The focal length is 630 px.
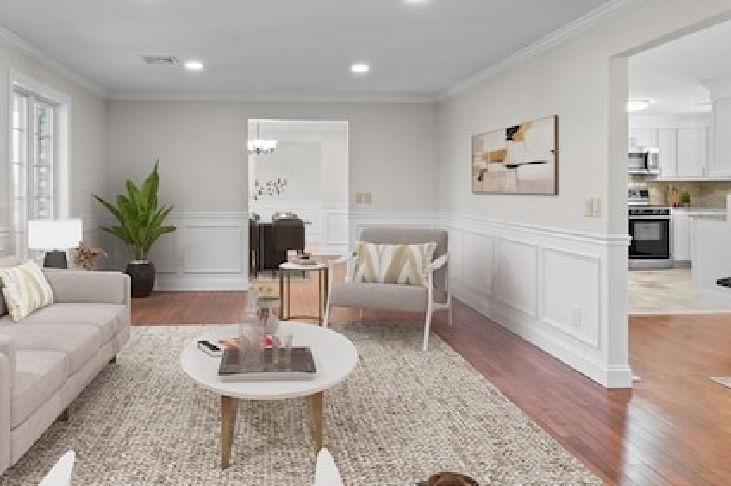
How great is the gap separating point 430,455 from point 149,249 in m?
4.96

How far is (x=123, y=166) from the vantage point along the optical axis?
7190 mm

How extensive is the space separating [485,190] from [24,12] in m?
4.15

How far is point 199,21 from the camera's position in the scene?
418 centimetres

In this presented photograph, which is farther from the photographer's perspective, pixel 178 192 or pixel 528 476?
pixel 178 192

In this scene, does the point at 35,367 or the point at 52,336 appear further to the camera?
the point at 52,336

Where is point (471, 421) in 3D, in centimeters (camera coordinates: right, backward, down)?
(54, -336, 92)

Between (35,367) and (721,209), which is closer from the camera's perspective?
(35,367)

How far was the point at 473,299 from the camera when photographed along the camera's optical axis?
6646mm

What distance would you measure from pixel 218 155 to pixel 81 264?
101 inches

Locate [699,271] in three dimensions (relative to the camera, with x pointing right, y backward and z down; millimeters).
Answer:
(3843, -7690, 324)

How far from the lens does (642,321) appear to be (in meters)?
6.13

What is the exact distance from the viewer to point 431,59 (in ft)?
18.2

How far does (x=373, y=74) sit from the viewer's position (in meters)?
6.23

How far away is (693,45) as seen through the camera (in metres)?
5.37

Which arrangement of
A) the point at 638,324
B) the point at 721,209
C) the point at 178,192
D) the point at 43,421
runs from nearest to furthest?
the point at 43,421, the point at 638,324, the point at 178,192, the point at 721,209

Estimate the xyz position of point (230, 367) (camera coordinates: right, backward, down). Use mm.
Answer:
(-619, -2847, 568)

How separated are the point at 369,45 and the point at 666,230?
22.4 ft

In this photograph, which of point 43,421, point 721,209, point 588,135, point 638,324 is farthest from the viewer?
point 721,209

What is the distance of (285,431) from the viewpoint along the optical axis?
317cm

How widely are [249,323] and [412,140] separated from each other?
509 cm

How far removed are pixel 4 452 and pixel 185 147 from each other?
5.47 metres

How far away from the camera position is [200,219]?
7.40 metres
